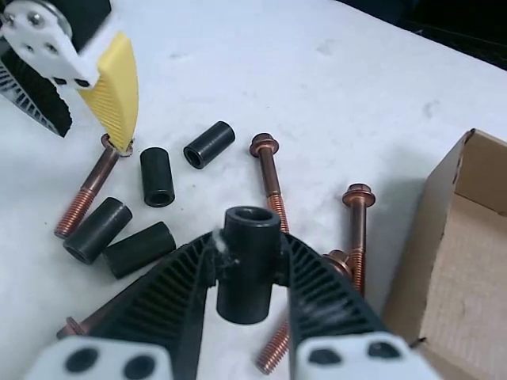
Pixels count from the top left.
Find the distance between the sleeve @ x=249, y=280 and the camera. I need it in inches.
4.8 inches
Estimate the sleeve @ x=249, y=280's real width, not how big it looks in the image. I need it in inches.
0.9 inches
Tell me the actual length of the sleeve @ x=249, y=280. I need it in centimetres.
4.2 centimetres
